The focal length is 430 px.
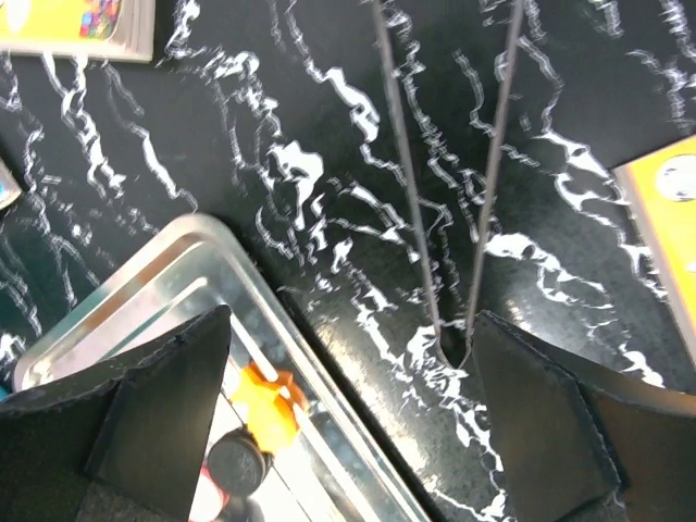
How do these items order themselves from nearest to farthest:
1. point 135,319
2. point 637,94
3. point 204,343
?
point 204,343
point 637,94
point 135,319

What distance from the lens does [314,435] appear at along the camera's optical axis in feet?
0.997

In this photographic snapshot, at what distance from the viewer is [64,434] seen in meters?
0.067

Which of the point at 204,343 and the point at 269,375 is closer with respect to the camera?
the point at 204,343

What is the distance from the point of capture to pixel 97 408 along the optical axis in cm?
7.5

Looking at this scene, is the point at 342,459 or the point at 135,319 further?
the point at 135,319

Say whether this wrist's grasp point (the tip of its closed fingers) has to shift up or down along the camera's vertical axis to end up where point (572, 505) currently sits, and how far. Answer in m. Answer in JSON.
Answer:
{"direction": "down", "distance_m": 0.027}

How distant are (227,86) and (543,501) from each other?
0.288 meters

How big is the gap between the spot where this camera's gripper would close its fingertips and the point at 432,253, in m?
0.130

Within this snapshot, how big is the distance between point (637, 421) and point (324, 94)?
0.253 m

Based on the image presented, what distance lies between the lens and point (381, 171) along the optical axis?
0.876 feet

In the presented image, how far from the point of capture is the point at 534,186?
0.245m

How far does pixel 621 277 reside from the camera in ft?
0.789

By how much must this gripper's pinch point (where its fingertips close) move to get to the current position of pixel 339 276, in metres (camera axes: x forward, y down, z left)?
(0.134, -0.012, 0.006)

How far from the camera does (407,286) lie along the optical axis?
273 millimetres

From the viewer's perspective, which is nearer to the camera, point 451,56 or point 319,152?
point 451,56

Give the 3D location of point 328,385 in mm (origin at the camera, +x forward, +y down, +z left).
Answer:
(292, 82, 16)

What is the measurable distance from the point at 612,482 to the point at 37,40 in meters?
0.387

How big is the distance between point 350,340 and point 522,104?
179mm

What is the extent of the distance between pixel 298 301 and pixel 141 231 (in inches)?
5.27

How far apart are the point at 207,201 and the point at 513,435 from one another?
256 mm

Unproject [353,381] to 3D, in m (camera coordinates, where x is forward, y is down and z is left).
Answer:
(0.291, 0.079, -0.001)

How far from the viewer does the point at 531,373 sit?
0.099 m

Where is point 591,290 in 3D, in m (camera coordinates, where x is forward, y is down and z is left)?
(0.245, 0.015, -0.139)

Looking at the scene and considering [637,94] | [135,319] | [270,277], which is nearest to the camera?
[637,94]

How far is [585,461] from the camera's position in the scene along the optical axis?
0.250ft

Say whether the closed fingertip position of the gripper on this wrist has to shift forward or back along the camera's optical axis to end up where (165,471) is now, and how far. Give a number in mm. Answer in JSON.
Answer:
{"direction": "back", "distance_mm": 48}
